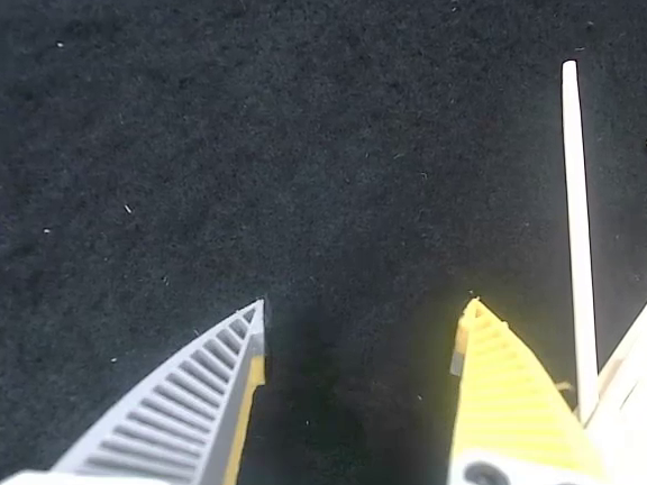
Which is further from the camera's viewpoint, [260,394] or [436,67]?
[436,67]

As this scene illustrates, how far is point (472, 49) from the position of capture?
0.604 feet

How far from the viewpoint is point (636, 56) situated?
0.650 feet

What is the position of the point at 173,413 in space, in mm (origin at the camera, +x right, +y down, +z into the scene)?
(-25, 29, 87)

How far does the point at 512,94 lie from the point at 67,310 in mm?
161

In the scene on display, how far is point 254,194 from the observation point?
0.16 meters

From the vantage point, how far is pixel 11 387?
135 millimetres

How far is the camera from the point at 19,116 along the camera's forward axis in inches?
5.93

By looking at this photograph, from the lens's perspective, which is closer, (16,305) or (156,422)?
(156,422)

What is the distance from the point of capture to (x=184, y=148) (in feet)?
0.52

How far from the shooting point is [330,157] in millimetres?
165

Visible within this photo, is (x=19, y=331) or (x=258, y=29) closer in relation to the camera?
(x=19, y=331)

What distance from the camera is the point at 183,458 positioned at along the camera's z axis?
0.257 ft

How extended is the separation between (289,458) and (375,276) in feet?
0.19

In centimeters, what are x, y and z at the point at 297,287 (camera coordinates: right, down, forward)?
(-0.8, 1.4, 15.4)

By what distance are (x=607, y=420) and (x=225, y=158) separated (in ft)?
0.48

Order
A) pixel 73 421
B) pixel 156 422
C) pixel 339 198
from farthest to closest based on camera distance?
pixel 339 198 > pixel 73 421 > pixel 156 422

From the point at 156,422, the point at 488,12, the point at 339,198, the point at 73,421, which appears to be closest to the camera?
the point at 156,422

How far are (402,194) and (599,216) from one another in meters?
0.07

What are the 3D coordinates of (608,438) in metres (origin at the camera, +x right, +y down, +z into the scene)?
(0.089, 0.061, 0.160)

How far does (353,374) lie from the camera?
15.3 cm

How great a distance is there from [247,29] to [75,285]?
0.318 feet

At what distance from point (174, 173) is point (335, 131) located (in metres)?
0.05
